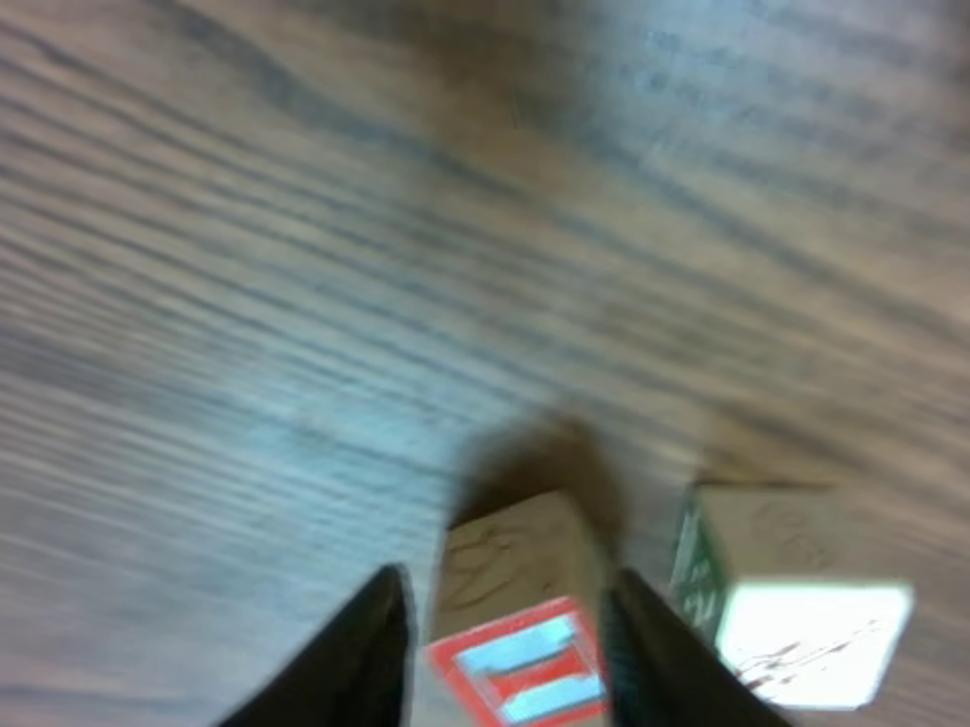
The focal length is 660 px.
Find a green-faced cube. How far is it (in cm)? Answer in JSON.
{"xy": [799, 608], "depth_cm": 11.1}
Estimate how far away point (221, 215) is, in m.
0.113
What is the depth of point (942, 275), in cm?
11.5
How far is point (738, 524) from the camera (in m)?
0.125
